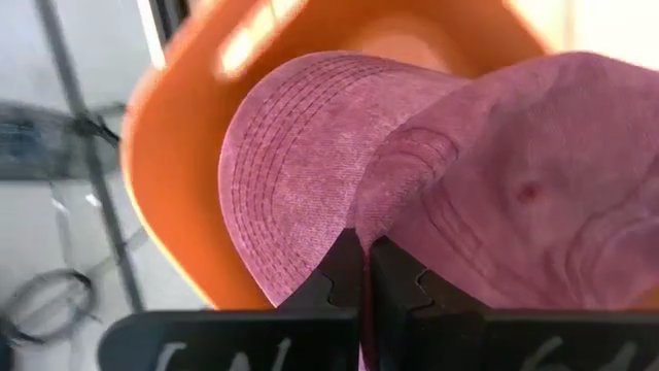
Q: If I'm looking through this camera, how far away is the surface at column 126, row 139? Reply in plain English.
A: The surface at column 126, row 139 lies at roughly 13.9 cm from the camera.
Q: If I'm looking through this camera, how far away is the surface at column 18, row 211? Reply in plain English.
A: The surface at column 18, row 211 lies at roughly 137.7 cm from the camera.
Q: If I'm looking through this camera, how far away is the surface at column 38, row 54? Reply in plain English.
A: The surface at column 38, row 54 lies at roughly 126.0 cm from the camera.
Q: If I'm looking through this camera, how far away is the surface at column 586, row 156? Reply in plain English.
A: The surface at column 586, row 156 lies at roughly 12.4 cm from the camera.
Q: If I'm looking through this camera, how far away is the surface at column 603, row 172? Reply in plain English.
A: The surface at column 603, row 172 lies at roughly 12.6 cm from the camera.
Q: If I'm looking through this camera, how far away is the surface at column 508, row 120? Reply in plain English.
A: The surface at column 508, row 120 lies at roughly 11.3 cm from the camera.
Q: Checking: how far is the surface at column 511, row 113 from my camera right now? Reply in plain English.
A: Relative to the camera, the surface at column 511, row 113 sits at a depth of 11.2 cm.
